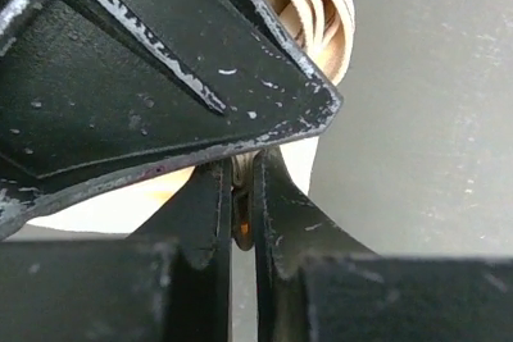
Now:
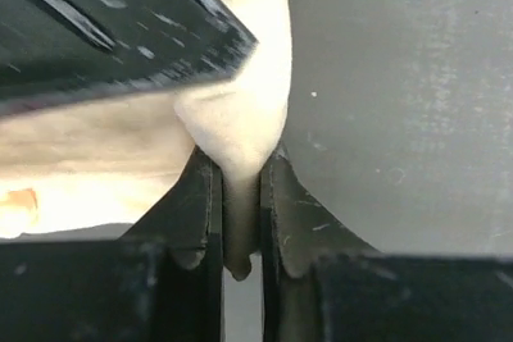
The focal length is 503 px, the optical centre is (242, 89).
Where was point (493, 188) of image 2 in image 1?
hidden
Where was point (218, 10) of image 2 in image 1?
moved
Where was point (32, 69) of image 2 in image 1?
moved
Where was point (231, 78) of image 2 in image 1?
moved
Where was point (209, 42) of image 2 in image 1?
moved
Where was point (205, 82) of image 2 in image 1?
moved
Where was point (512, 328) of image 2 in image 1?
on the gripper
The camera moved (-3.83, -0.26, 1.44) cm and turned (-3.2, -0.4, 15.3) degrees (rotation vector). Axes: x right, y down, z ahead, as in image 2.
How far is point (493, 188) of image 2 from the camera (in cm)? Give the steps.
In image 1: hidden, so can't triangulate
Depth ~ 15.5 cm
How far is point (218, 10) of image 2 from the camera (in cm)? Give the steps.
In image 1: it moved, so can't triangulate
Depth ~ 11.0 cm
